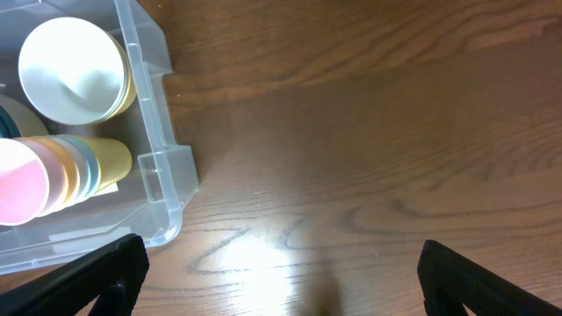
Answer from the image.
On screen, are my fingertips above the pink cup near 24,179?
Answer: No.
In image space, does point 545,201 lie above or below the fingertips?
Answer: Point 545,201 appears above the fingertips in the camera image.
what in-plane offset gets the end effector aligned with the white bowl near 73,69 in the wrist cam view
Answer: Needs 253 mm to the left and 25 mm up to point at the white bowl near 73,69.
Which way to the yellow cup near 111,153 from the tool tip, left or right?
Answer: My answer: left.
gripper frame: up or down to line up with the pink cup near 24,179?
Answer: In gripper coordinates, the vertical direction toward the pink cup near 24,179 is down.
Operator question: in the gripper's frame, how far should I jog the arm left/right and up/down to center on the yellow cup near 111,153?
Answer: Aligning the claw with the yellow cup near 111,153 in the gripper's own frame takes 205 mm to the left and 68 mm down.
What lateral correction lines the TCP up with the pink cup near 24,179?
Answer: Roughly 219 mm to the left.
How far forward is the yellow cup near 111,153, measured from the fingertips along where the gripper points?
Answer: 242 mm ahead.
